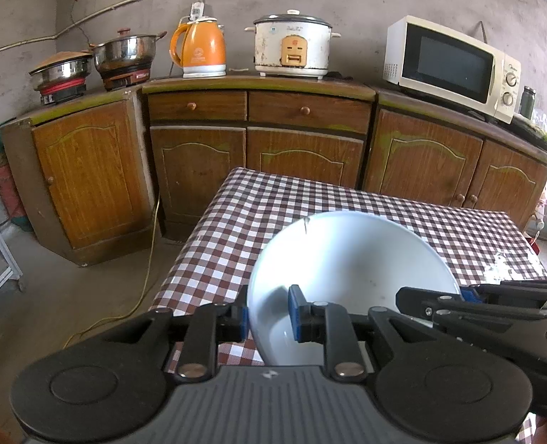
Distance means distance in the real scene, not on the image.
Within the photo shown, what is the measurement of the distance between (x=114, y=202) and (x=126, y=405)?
104.6cm

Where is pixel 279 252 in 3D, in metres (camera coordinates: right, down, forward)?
(0.003, 0.017, 0.150)

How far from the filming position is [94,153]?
76.0cm

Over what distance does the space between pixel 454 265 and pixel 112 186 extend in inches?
42.89

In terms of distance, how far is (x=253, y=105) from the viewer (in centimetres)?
74.9

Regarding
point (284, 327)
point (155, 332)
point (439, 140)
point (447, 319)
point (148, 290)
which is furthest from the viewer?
point (148, 290)

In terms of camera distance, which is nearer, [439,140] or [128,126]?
[439,140]

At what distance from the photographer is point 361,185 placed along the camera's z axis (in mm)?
845

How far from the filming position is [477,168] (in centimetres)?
67.0

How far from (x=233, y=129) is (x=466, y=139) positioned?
745mm

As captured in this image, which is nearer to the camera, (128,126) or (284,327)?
(284,327)

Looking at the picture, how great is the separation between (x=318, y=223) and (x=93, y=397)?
5.86 inches

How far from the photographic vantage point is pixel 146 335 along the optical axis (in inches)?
2.90

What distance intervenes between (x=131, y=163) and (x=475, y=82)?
4.055ft

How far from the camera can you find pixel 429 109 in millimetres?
624

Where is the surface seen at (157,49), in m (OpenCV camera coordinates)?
(-0.540, -0.811, 0.963)

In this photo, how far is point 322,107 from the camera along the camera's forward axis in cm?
71.5

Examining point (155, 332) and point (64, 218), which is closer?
point (155, 332)

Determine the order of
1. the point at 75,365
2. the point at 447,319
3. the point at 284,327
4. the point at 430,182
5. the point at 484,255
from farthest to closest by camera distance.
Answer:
the point at 430,182 → the point at 484,255 → the point at 284,327 → the point at 447,319 → the point at 75,365

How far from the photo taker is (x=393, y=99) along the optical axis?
64.3 centimetres

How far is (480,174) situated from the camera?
2.217ft

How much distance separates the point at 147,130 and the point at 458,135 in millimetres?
1068

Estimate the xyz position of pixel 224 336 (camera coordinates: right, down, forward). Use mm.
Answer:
(-20, 47, 100)
